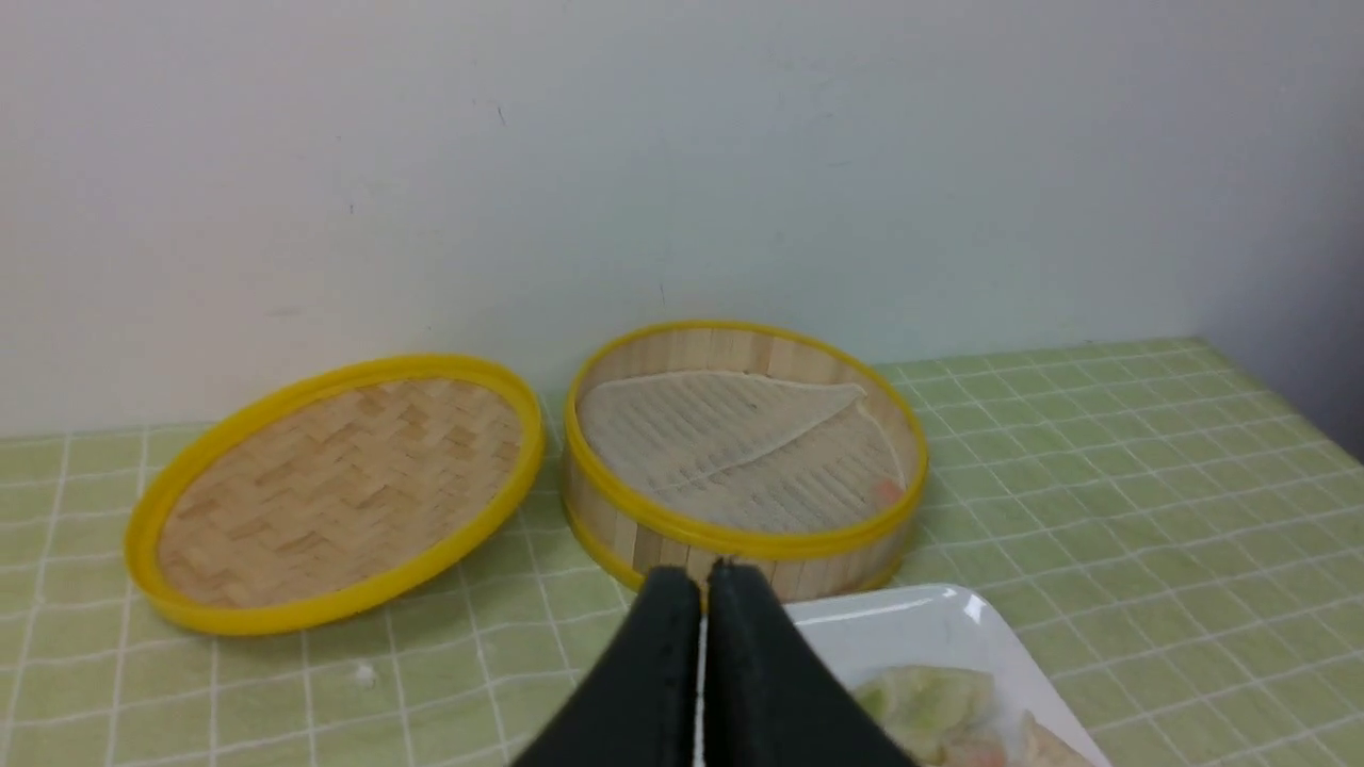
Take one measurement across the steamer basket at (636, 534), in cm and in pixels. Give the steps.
True size ≈ 24.3 cm
Opposite edges: (567, 445), (925, 475)
Size in the image = √((925 - 567)² + (475 - 445)²) = 359 px
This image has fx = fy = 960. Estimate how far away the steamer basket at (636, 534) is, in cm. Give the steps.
Depth = focal length · true size / size in the image = 960 · 24.3 / 359 = 65.0 cm
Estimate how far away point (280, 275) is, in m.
0.67
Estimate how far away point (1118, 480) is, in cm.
79.9
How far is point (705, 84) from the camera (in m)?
0.68
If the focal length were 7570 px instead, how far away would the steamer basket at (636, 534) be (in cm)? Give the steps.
Depth = focal length · true size / size in the image = 7570 · 24.3 / 359 = 512.4 cm
